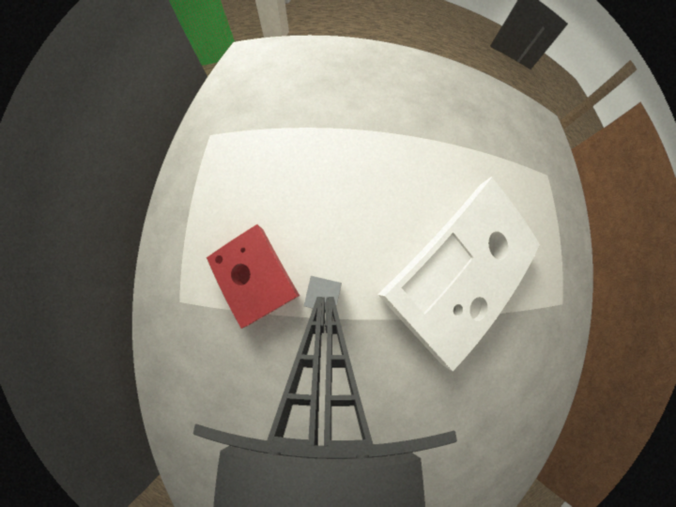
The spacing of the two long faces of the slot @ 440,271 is 3.3 cm.
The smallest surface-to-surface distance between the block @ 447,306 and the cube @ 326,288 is 3.7 cm.
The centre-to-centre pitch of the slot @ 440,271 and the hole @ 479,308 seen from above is 5.8 cm.
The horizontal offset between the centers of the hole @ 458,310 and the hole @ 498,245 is 8.5 cm.
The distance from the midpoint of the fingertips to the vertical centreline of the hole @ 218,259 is 10.8 cm.
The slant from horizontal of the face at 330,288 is 0°.
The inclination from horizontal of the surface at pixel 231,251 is 0°.
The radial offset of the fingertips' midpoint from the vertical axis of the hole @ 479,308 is 14.8 cm.
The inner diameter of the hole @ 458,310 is 1.2 cm.
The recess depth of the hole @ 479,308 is 1.2 cm.
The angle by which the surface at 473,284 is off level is 0°.
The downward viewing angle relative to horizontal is 82°.
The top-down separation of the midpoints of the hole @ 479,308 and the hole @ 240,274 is 23.0 cm.
